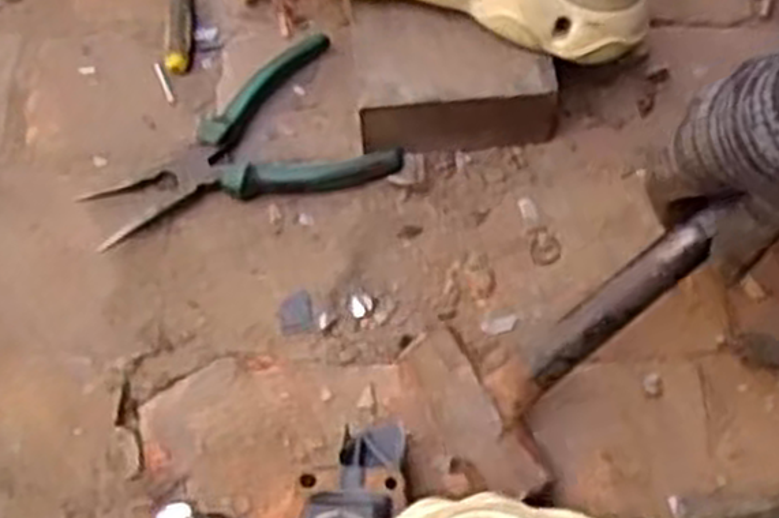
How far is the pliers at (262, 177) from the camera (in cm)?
66.0
